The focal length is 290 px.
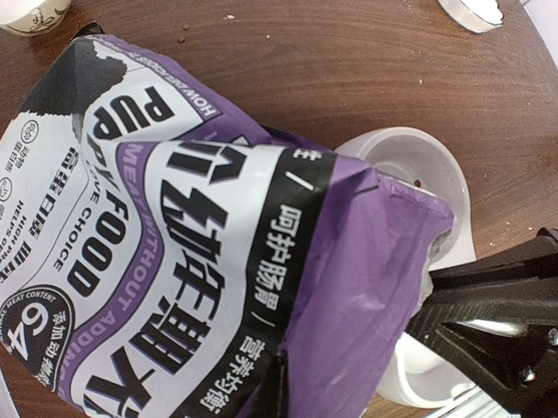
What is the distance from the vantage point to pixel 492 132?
0.341m

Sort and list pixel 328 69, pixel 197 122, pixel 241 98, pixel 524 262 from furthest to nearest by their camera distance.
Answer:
pixel 328 69
pixel 241 98
pixel 197 122
pixel 524 262

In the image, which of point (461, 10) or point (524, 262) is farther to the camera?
point (461, 10)

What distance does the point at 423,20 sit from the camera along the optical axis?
0.347 meters

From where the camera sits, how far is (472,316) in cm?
9.1

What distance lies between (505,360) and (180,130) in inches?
7.16

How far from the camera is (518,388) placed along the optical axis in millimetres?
83

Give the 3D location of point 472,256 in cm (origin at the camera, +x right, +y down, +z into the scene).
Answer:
(18.6, 3.8, 25.1)

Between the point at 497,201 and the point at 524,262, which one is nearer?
the point at 524,262

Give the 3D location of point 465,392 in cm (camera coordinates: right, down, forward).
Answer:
(23.4, 22.9, 28.9)

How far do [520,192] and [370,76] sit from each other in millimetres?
281

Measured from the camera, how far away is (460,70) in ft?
1.133

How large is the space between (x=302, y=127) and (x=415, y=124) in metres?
0.140

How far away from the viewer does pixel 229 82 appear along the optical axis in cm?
28.2

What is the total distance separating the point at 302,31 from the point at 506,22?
502 millimetres

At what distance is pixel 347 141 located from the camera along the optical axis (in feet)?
0.918

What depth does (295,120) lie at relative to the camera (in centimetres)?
28.9

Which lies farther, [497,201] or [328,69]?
[497,201]

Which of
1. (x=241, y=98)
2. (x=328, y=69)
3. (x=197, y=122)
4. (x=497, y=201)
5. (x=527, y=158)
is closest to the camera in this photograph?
(x=197, y=122)

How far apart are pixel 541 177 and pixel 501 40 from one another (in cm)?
27.5

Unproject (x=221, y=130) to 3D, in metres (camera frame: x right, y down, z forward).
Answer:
(-0.031, -0.042, 0.133)

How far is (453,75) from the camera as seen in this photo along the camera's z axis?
341 millimetres

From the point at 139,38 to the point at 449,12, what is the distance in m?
0.471
